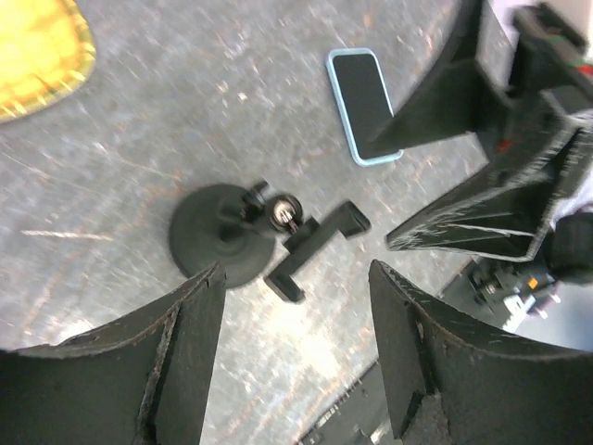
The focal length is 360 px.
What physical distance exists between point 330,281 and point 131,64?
32.0cm

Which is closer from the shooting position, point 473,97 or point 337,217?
point 337,217

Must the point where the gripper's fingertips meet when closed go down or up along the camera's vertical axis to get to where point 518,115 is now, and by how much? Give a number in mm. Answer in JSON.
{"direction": "up", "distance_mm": 80}

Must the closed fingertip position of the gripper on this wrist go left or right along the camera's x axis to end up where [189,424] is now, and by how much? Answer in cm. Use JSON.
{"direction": "left", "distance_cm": 3.0}

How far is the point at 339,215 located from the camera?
9.03 inches

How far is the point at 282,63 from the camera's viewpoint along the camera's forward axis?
17.46 inches

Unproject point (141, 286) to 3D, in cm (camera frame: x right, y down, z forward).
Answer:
(-15.6, 6.0, 35.1)

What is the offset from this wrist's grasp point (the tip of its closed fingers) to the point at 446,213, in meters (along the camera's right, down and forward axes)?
(0.081, -0.024, 0.050)

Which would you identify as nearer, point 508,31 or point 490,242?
point 490,242

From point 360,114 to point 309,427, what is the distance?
1.248 feet

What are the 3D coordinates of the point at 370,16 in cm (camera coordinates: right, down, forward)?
(9.7, -29.4, 51.0)

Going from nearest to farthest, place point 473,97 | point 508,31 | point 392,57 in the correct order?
1. point 473,97
2. point 392,57
3. point 508,31

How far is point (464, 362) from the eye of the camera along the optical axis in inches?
2.50

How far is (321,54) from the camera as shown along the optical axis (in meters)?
0.469

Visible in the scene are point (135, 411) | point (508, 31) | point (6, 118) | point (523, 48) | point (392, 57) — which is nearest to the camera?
point (135, 411)

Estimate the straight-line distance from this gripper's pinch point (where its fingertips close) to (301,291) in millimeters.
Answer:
73

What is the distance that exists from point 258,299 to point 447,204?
0.835ft

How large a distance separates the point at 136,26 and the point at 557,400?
0.456 m

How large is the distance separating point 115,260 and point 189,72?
0.705 ft

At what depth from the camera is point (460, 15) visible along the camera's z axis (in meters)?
0.218

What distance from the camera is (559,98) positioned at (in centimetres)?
14.3

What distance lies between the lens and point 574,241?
445 mm

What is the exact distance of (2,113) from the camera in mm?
295

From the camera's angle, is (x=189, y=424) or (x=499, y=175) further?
(x=499, y=175)

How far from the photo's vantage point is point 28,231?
1.050 feet

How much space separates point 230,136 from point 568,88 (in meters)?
0.325

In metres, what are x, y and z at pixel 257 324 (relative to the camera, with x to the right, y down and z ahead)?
(-0.048, 0.109, 0.392)
